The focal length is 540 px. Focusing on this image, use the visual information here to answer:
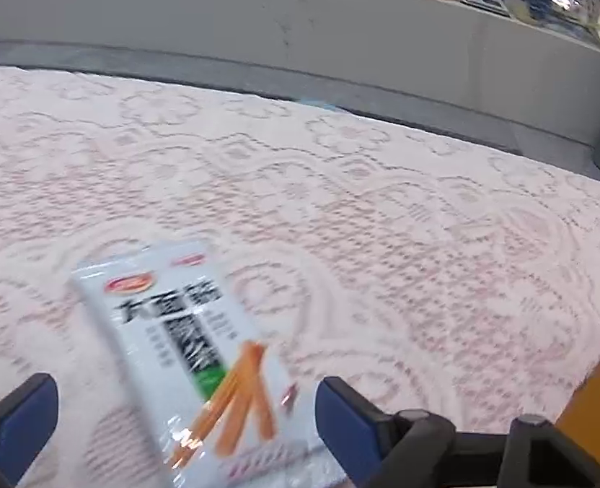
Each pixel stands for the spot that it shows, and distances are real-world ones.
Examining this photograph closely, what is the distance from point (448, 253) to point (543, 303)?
0.196 feet

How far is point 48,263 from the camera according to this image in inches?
9.23

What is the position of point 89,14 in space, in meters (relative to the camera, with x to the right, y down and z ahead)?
(-0.628, -0.725, 1.489)

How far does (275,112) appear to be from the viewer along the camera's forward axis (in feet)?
1.275

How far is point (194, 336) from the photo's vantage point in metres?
0.205

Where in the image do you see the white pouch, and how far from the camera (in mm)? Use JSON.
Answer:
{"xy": [205, 383], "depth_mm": 187}

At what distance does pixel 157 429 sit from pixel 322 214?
0.161m

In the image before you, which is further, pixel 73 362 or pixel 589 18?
pixel 589 18

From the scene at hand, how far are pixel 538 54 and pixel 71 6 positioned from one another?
142.0cm

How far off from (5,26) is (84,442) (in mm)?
1816

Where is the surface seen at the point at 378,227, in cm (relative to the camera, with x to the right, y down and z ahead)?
(4.4, -0.9, 29.6)

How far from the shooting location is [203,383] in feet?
0.612

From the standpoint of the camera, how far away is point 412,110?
1.491 m

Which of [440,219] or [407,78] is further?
[407,78]

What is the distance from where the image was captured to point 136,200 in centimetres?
28.3

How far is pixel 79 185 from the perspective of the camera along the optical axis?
0.287 meters

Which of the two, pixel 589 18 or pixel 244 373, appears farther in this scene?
pixel 589 18

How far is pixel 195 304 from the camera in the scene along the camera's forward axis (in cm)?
22.2
